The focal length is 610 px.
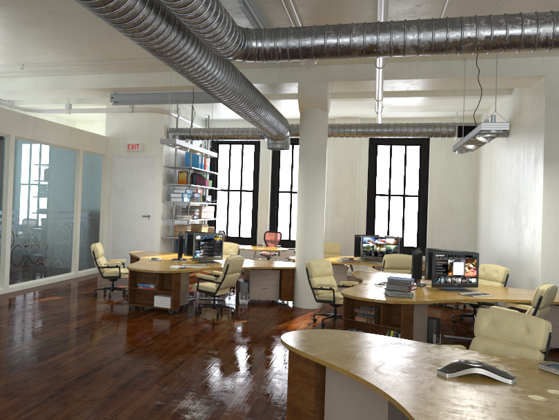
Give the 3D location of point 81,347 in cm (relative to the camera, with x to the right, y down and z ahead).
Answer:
(-245, 173, 737)

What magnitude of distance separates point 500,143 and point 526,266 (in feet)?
12.1

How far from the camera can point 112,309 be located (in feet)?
33.4

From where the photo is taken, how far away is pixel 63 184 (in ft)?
43.3

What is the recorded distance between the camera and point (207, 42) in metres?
5.73

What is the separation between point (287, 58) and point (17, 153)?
7119 millimetres

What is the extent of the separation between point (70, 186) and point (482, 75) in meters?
8.65

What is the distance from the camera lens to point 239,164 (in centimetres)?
2463

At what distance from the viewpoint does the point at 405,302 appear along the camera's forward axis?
8.16 m

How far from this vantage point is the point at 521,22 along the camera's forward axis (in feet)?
19.7

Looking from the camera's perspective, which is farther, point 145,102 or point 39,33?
point 145,102

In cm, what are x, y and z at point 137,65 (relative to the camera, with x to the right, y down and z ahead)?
(-265, -274, 1125)

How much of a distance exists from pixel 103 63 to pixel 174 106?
5.04 m

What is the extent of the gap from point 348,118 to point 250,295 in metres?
7.81

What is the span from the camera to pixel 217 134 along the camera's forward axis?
49.8 feet

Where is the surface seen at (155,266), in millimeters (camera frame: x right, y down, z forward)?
(-2136, 986, 10489)

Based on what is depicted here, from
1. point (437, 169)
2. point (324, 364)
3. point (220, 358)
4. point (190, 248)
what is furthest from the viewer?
point (437, 169)

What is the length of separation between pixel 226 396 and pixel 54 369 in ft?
6.31

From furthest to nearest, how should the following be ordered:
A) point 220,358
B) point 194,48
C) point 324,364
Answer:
1. point 220,358
2. point 194,48
3. point 324,364

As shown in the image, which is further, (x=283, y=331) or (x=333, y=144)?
(x=333, y=144)

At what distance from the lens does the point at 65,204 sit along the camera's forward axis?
525 inches

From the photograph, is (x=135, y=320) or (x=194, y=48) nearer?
(x=194, y=48)

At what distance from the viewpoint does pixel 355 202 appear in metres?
17.9
